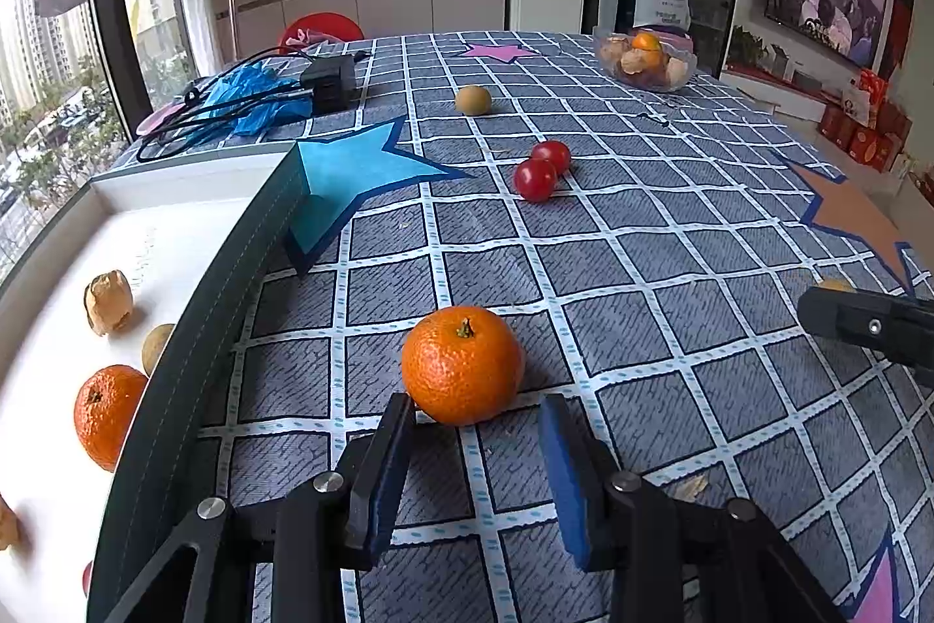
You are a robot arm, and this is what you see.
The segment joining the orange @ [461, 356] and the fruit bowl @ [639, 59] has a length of 392 millimeters.
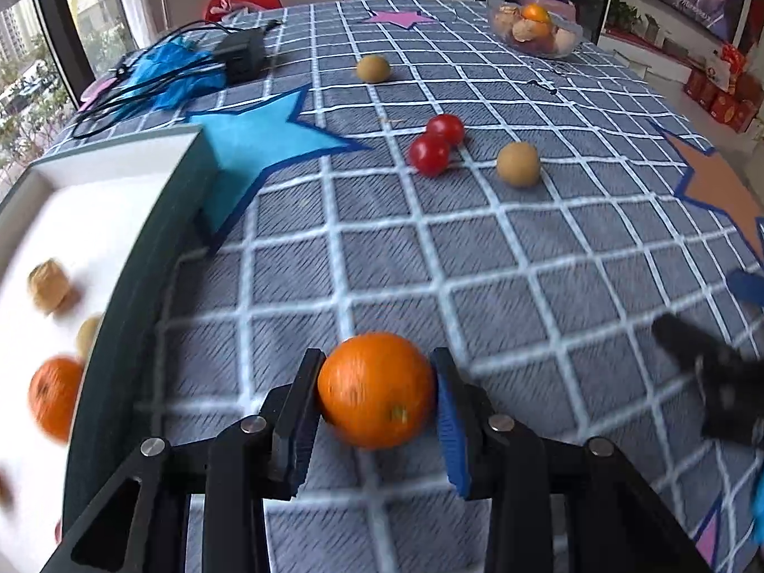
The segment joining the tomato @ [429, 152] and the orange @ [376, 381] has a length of 128 millimeters.
